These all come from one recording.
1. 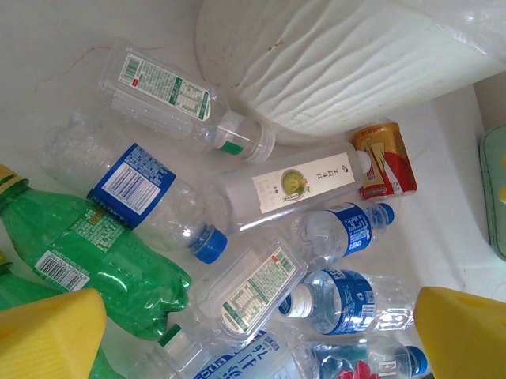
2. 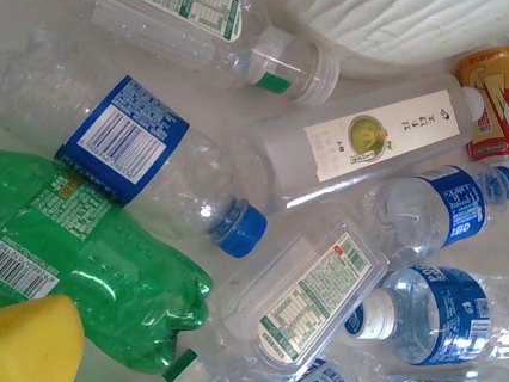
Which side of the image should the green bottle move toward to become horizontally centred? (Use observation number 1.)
Right
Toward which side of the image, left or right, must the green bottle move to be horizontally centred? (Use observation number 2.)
Right
